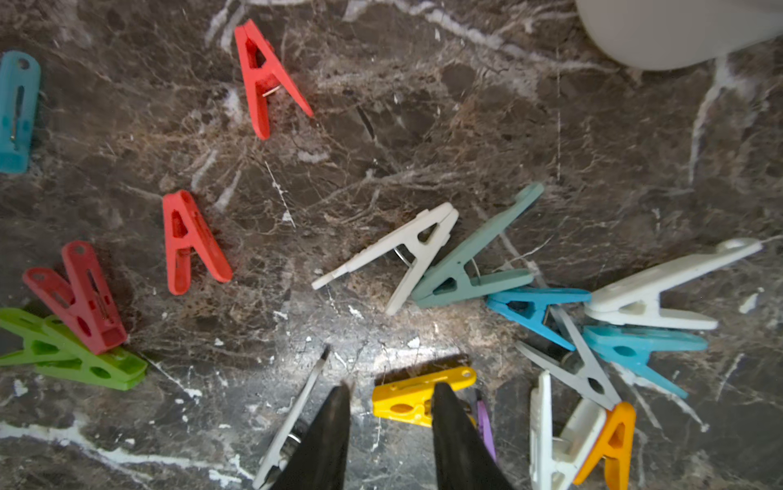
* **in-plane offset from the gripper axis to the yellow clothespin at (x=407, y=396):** right 8 millimetres, down 42 millimetres
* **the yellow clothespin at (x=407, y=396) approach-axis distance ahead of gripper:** 32 millimetres
